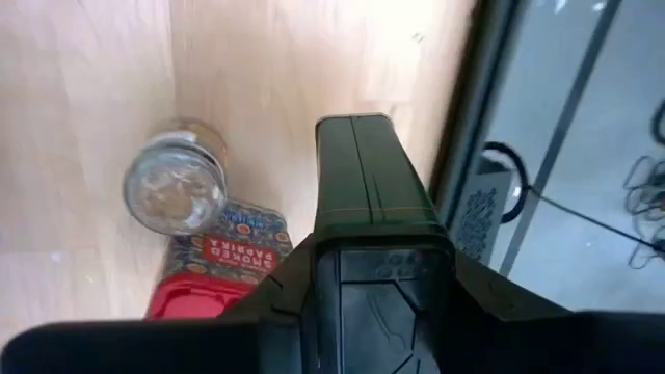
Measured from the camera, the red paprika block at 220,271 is 14 cm away.
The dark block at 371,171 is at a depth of 9 cm.
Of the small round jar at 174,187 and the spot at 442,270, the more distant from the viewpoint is the small round jar at 174,187.
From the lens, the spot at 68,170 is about 17 cm away.
